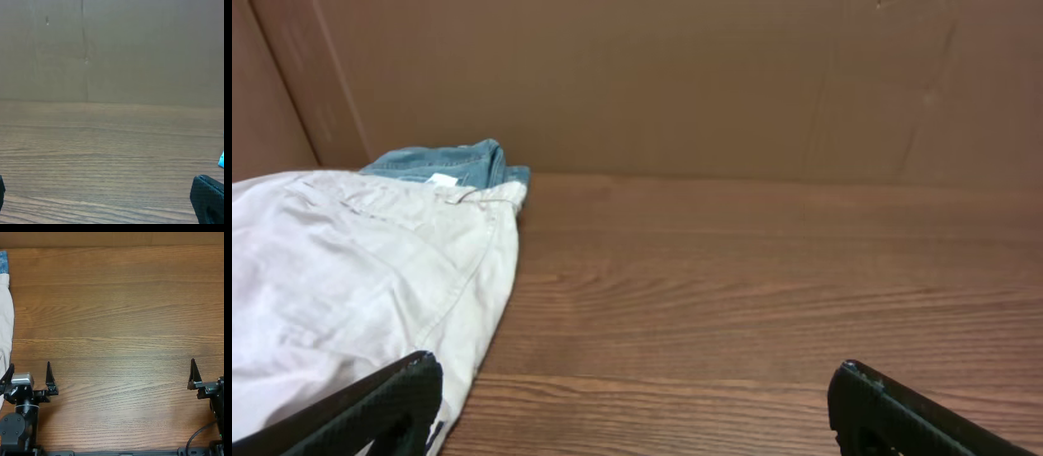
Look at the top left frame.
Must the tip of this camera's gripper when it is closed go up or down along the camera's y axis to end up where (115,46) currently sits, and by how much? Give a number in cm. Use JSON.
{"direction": "up", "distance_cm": 21.5}

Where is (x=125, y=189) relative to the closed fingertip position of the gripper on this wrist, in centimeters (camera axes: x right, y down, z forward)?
(2.8, 9.1, 23.3)

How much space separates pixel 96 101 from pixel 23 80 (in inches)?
9.46

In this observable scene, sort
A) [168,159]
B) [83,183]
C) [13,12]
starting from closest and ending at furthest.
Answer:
[83,183], [168,159], [13,12]

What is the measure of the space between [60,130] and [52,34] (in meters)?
0.28

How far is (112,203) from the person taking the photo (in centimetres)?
30.3

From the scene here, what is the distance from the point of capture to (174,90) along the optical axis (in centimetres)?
60.6

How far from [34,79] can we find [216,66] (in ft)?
1.75

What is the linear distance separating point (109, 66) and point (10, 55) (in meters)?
0.30

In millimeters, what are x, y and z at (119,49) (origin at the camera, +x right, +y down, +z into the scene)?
(19, -174, 563)

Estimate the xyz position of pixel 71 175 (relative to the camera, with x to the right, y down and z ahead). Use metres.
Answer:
(-0.072, 0.112, 0.354)

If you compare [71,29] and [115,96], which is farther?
[115,96]

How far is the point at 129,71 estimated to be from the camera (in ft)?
1.93

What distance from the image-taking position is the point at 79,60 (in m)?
0.58

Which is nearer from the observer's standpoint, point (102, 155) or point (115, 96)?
point (102, 155)

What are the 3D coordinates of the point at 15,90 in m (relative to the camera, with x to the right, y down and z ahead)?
(-0.315, -0.070, 0.637)

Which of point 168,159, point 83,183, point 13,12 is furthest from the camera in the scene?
point 13,12

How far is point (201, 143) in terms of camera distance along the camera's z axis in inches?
17.64

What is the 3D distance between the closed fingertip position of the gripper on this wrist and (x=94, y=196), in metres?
0.24

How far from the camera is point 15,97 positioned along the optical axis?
0.65 meters

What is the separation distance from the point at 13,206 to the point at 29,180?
0.171 ft

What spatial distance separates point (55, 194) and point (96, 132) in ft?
0.64

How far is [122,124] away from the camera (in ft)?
1.70

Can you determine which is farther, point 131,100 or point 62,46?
point 131,100

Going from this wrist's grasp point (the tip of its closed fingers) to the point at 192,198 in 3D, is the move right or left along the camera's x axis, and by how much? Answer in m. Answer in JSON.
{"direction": "right", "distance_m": 0.045}

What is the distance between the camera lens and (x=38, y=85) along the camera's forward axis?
62.3 cm

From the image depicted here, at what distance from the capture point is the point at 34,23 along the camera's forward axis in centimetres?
54.5
